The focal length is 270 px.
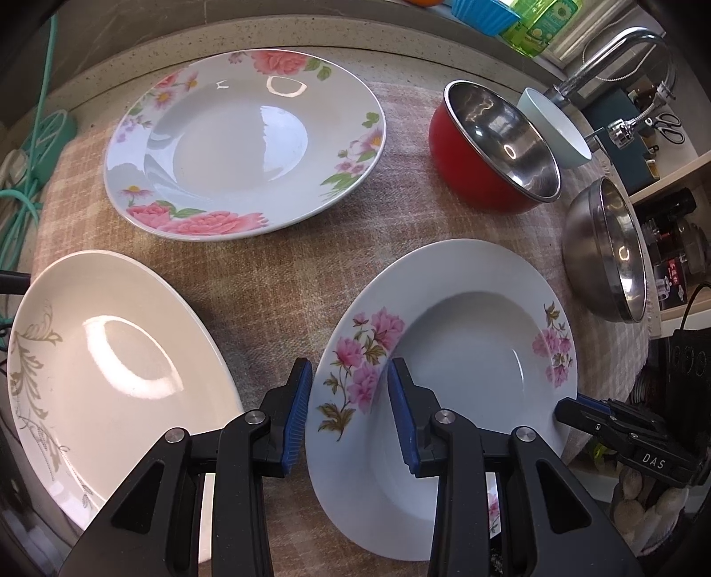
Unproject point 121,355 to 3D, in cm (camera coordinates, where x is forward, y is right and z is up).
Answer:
(11.0, -12.8, -3.4)

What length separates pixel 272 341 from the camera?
0.14 m

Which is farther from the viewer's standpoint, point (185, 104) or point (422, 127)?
point (422, 127)

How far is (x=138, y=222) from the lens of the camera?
9.5cm

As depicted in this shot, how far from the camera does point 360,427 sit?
112 millimetres

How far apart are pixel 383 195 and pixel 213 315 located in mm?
127

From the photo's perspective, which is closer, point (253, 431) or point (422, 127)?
point (253, 431)

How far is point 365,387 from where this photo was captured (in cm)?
11.6

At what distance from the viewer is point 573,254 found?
0.18 m

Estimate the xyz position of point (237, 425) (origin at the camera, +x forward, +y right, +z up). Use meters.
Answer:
(0.069, -0.034, -0.039)

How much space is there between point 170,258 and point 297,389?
105mm

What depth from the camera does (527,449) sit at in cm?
5.6

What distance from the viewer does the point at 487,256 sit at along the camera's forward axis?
14.8 cm

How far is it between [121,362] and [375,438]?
14.4cm

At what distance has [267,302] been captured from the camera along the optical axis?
5.45 inches

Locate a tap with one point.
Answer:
(606, 56)

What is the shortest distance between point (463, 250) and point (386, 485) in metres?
0.14

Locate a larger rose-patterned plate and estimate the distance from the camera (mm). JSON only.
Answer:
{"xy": [244, 142], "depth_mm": 154}

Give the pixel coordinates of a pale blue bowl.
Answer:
[555,124]

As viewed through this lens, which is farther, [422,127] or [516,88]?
[516,88]
